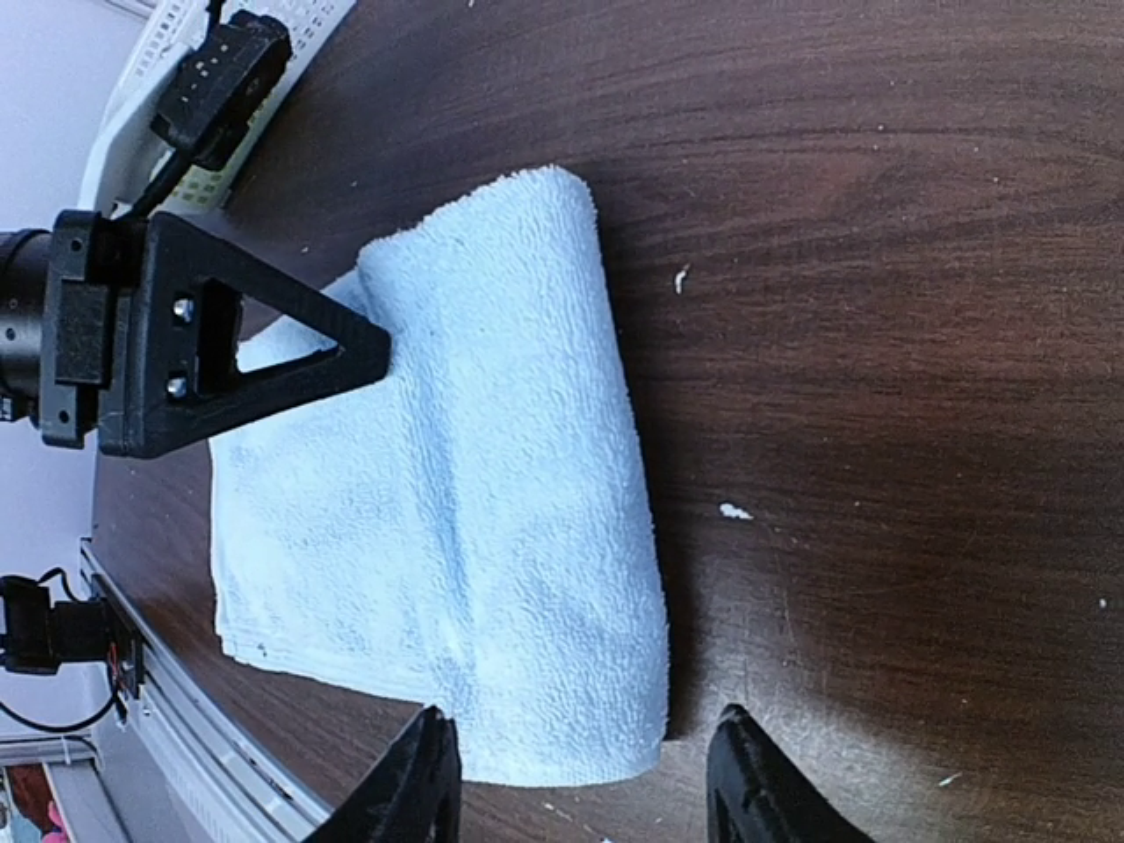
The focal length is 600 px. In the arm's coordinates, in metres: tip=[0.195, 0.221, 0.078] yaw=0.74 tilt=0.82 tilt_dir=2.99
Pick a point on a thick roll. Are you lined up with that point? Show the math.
Thick roll: pixel (527, 438)
Going straight down, the gripper lands at: (725, 658)
Error right in the picture ≈ -0.041 m
Error up in the picture ≈ 0.060 m
Picture right, in the arm's axes = (cos(yaw), sin(yaw)) = (cos(0.74), sin(0.74)) = (0.738, 0.674)
Picture up, in the arm's axes = (-sin(yaw), cos(yaw)) = (-0.674, 0.738)
Move = error right * picture right + error up * picture up = -0.041 * (0.738, 0.674) + 0.060 * (-0.674, 0.738) = (-0.071, 0.017) m
Goal = tip + move = (0.195, 0.221) + (-0.071, 0.017) = (0.124, 0.238) m
Distance to move = sqrt((-0.071)^2 + 0.017^2) = 0.073 m
Lined up (within 0.02 m)? 0.073 >= 0.02, so no
